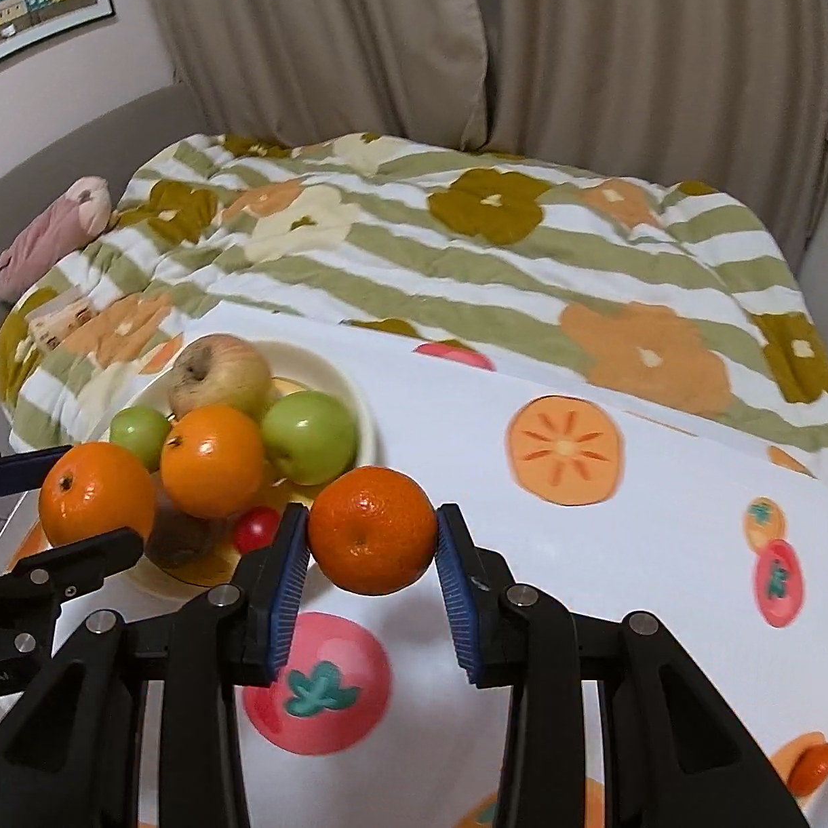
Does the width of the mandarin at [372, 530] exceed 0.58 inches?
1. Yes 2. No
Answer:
1.
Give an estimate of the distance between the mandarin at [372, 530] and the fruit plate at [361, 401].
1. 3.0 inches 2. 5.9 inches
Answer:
2.
